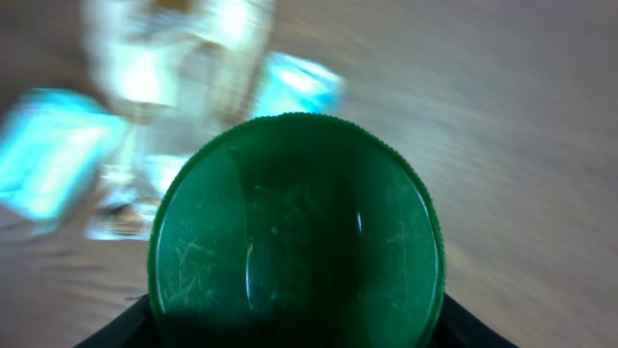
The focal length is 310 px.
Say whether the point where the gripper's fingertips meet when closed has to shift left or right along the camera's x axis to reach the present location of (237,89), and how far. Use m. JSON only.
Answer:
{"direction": "left", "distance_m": 0.061}

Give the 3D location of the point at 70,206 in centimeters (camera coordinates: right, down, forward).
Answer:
(-22.6, 3.2, 29.9)

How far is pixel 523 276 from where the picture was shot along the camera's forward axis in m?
0.25

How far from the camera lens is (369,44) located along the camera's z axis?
264mm

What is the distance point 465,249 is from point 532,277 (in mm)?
56

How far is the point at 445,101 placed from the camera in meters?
0.26

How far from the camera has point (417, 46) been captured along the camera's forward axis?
260 millimetres

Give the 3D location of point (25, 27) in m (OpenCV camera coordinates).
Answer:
(-0.274, -0.141, 0.303)

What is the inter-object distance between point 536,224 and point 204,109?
0.30 metres

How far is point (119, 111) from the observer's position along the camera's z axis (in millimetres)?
291

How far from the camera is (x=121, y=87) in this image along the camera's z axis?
29.1 cm

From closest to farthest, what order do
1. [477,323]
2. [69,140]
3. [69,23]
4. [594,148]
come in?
[477,323]
[594,148]
[69,140]
[69,23]

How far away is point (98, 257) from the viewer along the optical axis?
0.29 metres

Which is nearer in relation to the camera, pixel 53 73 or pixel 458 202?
pixel 458 202

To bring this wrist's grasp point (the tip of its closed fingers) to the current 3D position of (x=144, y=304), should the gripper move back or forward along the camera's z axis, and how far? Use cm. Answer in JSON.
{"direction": "back", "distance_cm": 2.5}

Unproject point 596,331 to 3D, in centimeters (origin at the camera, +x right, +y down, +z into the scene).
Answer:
(22.8, 12.4, 24.5)

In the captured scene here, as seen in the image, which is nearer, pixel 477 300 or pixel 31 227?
pixel 477 300

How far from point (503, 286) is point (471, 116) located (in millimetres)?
141

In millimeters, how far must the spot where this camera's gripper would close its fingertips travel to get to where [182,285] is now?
40

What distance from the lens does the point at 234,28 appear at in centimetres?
27.8

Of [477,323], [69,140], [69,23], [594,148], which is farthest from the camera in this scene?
[69,23]

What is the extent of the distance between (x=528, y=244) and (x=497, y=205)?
0.04 meters

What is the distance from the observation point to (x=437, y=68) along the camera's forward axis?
0.26m

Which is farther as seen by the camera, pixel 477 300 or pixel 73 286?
pixel 73 286

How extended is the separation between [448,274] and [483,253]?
0.03 m

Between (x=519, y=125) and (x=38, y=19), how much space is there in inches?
17.68

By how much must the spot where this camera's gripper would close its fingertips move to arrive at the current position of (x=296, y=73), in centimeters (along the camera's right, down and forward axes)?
(-0.7, -11.1, 14.6)
